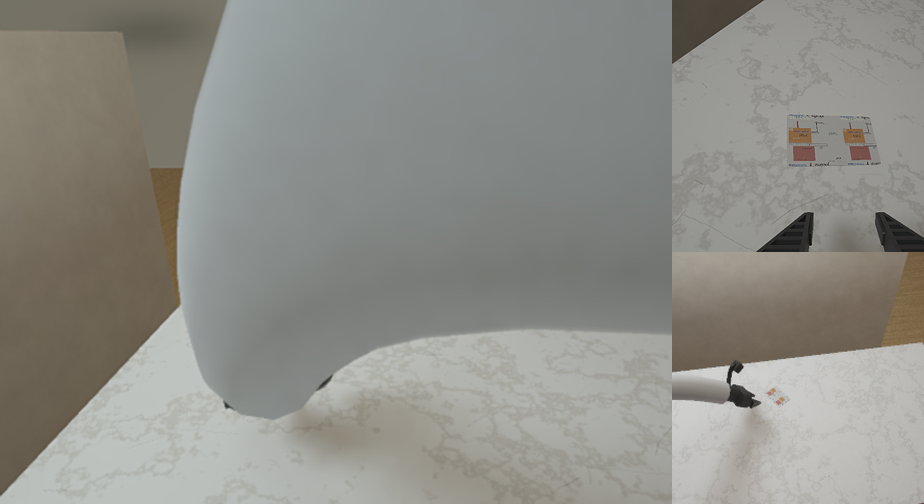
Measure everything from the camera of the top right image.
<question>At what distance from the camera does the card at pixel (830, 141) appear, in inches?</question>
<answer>around 8.1 in</answer>
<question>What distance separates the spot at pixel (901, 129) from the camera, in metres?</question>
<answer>around 0.222 m</answer>
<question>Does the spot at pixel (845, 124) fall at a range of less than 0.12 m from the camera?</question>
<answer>nope</answer>
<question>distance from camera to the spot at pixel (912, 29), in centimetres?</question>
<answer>around 33.1 cm</answer>
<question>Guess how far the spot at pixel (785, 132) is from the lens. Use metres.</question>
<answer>around 0.209 m</answer>
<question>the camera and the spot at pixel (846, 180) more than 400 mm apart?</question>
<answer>nope</answer>
